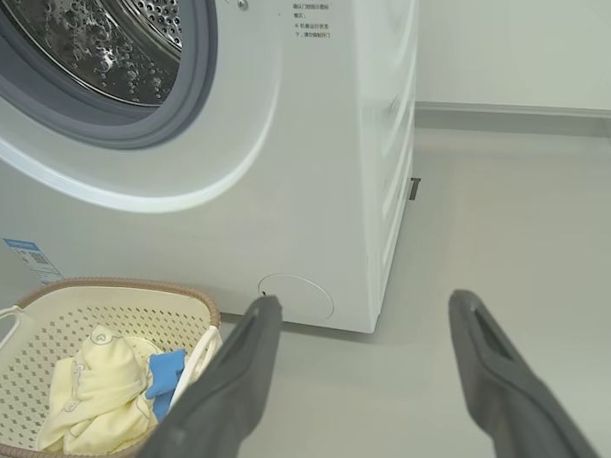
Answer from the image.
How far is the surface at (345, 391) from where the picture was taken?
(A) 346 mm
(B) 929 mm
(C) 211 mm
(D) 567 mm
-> (D)
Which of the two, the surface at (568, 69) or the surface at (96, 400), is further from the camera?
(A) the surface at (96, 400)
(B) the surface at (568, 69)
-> (B)
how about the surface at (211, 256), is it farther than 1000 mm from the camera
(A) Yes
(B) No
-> (B)
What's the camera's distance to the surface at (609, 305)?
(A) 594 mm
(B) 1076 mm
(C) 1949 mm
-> (A)
